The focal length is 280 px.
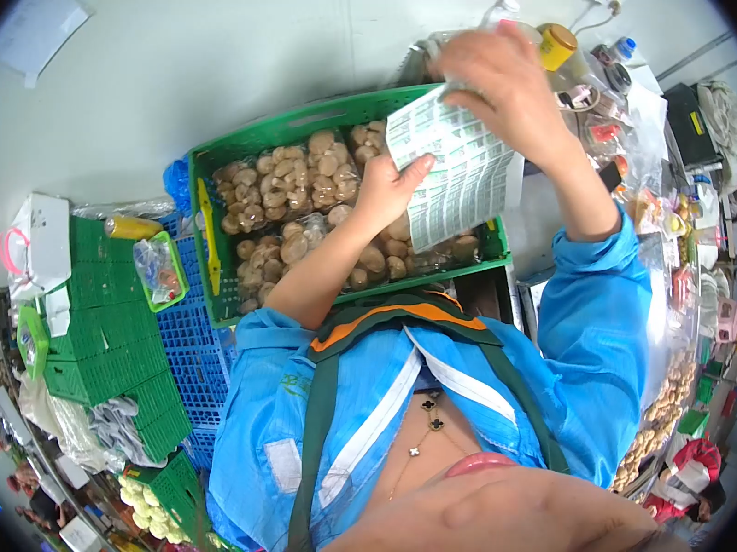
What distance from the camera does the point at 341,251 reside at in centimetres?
30.6

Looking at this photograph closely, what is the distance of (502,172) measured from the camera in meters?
0.351

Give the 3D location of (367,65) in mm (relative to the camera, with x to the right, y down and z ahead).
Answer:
(-1, -616, 664)

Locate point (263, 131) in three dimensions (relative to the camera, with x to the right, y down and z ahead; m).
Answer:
(-0.237, -0.324, 0.546)

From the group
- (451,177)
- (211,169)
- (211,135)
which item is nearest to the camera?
(451,177)

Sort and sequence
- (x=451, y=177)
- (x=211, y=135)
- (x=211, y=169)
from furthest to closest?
(x=211, y=135), (x=211, y=169), (x=451, y=177)

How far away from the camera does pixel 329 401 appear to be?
22.7 cm

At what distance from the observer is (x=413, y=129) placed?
0.238 m

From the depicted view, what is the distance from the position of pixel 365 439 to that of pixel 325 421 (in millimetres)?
44

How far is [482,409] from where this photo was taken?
0.597ft

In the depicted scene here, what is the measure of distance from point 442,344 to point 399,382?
0.069m

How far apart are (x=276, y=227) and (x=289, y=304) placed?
0.404 m

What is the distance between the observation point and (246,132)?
1.726 feet

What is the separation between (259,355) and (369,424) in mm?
167

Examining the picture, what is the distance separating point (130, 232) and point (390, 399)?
1548mm

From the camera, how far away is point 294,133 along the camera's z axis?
590mm

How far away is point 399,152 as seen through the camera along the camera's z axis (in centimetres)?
25.6

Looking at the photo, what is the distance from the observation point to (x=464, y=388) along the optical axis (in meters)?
0.195

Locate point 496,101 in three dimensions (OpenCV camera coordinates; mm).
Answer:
(93, -125, 160)

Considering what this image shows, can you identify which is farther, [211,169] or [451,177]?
[211,169]

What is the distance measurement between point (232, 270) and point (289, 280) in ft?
1.271
